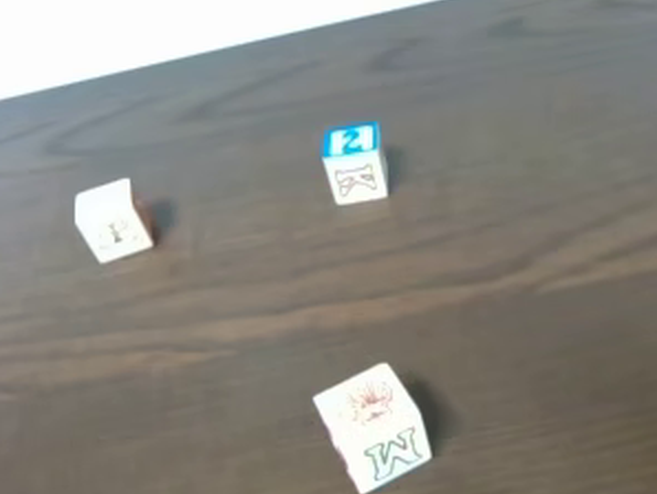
Prompt: Planning a pinch grasp on the white block @ [111, 221]: how wide is it?
A. 0.02 meters
B. 0.07 meters
C. 0.03 meters
Response: C

Prompt: What's the depth to the white block @ [111, 221]?
A. 0.76 meters
B. 0.19 meters
C. 0.38 meters
Response: C

